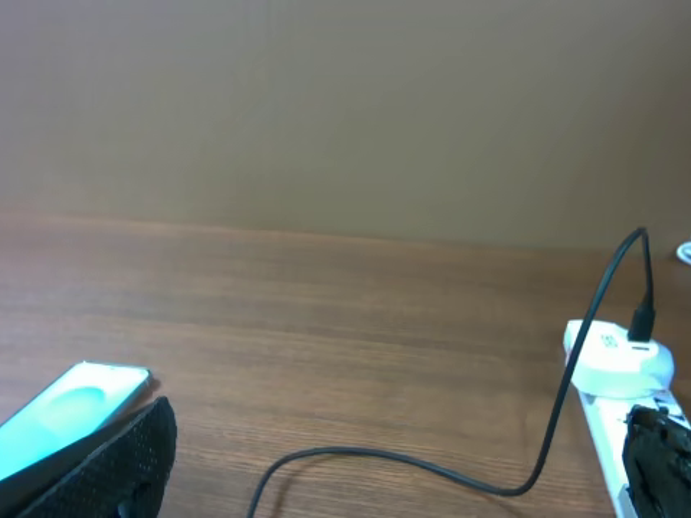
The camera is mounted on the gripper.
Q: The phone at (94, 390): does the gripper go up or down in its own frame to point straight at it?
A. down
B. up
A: A
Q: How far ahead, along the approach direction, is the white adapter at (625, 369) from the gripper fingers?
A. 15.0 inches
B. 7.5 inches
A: B
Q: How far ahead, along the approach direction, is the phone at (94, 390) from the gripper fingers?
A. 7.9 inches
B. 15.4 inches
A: A
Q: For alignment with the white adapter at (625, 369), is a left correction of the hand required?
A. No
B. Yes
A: A
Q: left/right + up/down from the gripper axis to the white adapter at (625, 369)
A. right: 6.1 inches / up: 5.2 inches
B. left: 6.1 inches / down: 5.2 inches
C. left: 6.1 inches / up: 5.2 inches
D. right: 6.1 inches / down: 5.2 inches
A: D
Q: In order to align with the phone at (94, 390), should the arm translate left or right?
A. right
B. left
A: B
